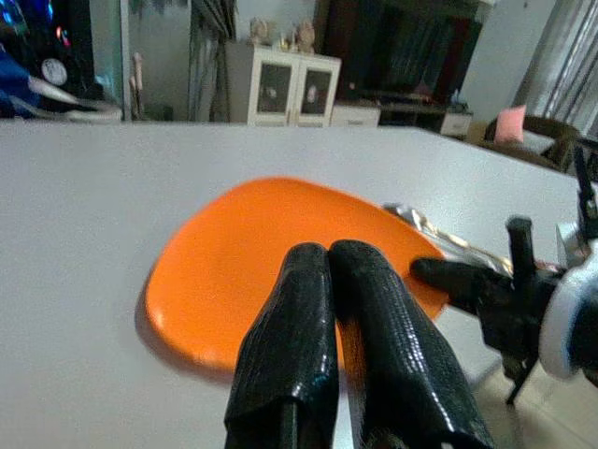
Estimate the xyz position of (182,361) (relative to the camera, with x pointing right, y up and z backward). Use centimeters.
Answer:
(-7.5, -8.6, -23.7)

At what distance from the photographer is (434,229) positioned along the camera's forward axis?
48.7 centimetres

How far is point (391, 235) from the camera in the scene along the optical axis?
1.178 ft

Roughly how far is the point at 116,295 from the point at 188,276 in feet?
0.170

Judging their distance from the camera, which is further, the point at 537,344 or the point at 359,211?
the point at 359,211

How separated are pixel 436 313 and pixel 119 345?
21.4cm

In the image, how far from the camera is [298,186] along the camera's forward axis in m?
0.404

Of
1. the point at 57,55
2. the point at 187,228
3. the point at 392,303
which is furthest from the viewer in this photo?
the point at 57,55

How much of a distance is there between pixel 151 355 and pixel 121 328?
0.100 feet

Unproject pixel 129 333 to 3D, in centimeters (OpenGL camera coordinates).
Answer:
(-11.2, -7.2, -24.6)

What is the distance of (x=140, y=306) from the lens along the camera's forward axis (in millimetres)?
269

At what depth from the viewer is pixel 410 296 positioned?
0.072 metres

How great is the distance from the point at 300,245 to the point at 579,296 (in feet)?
0.600

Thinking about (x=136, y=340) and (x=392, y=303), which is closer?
(x=392, y=303)

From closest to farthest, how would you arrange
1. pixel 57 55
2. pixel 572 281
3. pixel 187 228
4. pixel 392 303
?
1. pixel 392 303
2. pixel 572 281
3. pixel 187 228
4. pixel 57 55

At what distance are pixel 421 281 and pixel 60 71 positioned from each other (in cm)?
92.5

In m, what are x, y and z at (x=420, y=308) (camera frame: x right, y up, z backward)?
(0.022, -0.016, -0.070)

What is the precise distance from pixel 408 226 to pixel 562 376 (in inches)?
6.97

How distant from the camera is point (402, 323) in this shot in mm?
64

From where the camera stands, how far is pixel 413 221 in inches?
18.86

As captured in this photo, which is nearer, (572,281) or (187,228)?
(572,281)

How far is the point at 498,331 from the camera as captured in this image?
0.243 metres

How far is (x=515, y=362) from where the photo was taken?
237 millimetres
